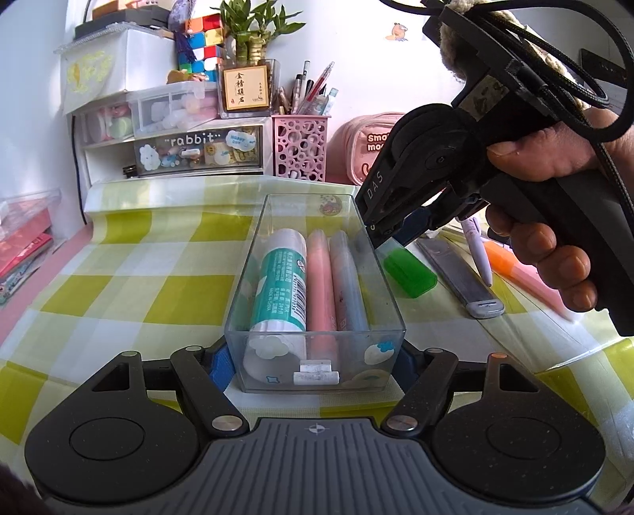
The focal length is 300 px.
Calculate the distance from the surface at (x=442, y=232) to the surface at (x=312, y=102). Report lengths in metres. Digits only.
0.23
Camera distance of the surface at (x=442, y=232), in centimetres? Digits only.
28
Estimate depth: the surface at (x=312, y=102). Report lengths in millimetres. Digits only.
337
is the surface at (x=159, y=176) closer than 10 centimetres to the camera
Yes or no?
no
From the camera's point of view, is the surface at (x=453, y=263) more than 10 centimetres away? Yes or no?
yes
